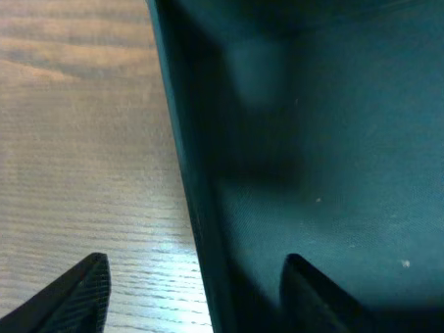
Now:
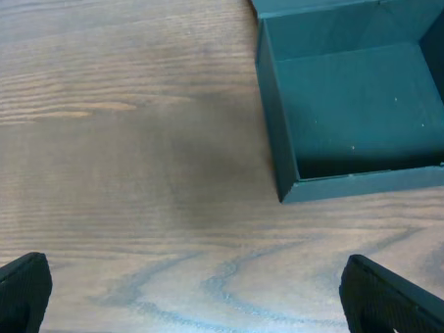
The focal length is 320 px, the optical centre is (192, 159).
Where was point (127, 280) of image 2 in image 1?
out of view
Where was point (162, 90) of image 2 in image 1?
[14, 49]
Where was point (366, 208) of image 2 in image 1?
out of view
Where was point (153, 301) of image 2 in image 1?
out of view
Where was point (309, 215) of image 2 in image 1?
out of view
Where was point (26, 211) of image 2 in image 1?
out of view
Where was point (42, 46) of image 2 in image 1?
out of view
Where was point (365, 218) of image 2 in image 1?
out of view
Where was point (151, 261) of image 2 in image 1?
out of view
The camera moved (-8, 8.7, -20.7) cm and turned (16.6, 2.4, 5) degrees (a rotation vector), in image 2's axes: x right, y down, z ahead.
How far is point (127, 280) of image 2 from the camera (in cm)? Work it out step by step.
In image 1: out of view, so can't triangulate
Depth ≈ 33.0 cm
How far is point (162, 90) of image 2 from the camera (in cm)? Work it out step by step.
In image 1: (14, 49)
Lens distortion: small
Without the rotation = (14, 49) rotated by (-16.6, -2.4, -5) degrees = (0, 160)
Parallax in x = 0 - 162 = -162 px
Pixels from centre = 0 - 192 = -192 px
Depth = (focal length × move right - pixels from centre × move ahead) / parallax = (320 × (-8) - (-192) × (-20.7)) / (-162) = (-2560 - 3974.4) / (-162) = -6534.4 / (-162) = 40.3 cm
